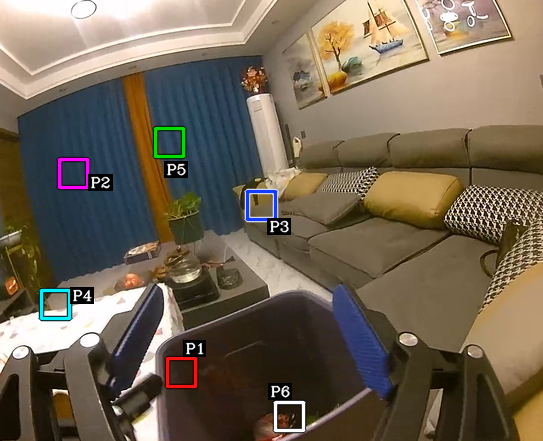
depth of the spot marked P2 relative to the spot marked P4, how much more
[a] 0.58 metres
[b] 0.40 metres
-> [a]
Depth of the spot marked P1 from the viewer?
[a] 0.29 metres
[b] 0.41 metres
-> [a]
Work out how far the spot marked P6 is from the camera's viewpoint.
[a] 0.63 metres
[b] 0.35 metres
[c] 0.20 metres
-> [b]
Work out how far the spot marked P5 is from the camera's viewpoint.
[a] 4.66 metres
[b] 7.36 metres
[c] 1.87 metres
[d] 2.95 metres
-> [d]
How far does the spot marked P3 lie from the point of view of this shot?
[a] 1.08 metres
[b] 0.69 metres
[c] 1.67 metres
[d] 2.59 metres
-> [d]
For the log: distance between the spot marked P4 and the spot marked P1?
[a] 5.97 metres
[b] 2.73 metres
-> [b]
